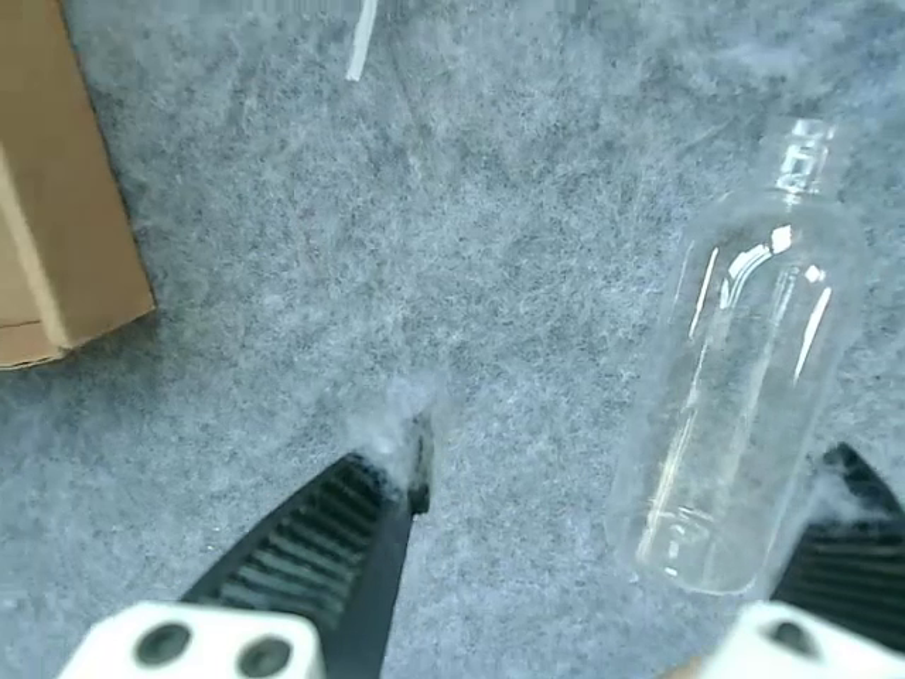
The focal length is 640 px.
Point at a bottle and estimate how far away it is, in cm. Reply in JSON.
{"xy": [761, 304], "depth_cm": 17.0}
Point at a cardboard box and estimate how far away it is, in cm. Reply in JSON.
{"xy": [74, 283], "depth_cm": 16.1}
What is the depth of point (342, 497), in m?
0.10
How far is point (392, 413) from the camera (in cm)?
19.6
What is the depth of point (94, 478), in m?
0.22
